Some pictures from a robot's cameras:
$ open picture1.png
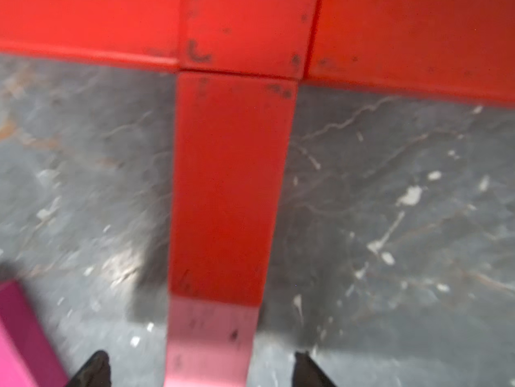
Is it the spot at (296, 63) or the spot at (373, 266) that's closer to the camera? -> The spot at (296, 63) is closer.
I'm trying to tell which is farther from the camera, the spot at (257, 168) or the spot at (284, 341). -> the spot at (284, 341)
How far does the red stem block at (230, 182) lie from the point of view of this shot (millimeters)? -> Somewhere near 77 millimetres.
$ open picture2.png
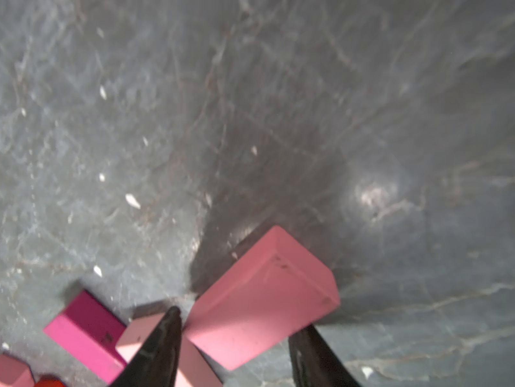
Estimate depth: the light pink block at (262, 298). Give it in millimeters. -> 76 millimetres or so.
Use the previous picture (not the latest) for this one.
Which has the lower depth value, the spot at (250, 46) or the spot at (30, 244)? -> Going with the spot at (250, 46).
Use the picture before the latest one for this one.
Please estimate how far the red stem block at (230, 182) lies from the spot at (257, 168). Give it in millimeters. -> I'd say 8 millimetres.
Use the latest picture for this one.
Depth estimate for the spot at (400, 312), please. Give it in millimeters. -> Looks like 89 millimetres.
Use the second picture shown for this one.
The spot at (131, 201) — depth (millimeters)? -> 85 millimetres from the camera.
